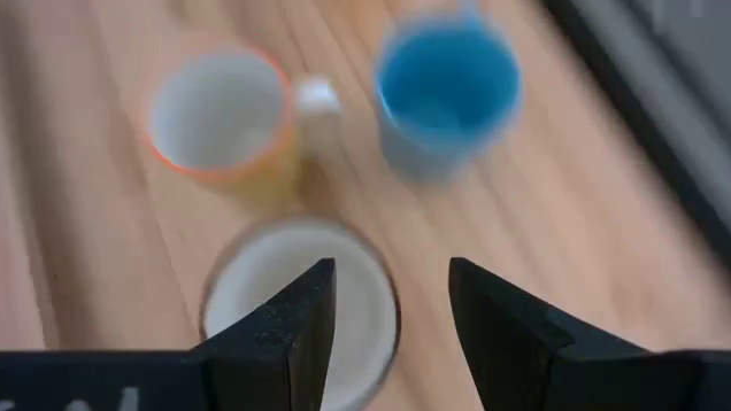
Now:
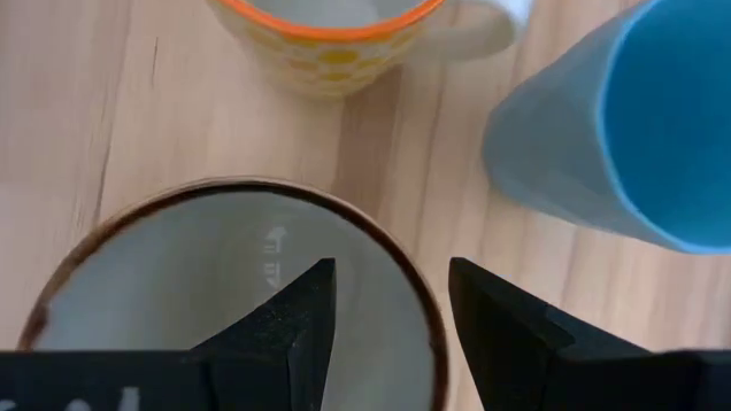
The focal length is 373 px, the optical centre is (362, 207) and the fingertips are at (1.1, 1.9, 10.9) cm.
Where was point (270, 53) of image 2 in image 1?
[237, 192]
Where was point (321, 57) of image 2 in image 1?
[261, 180]
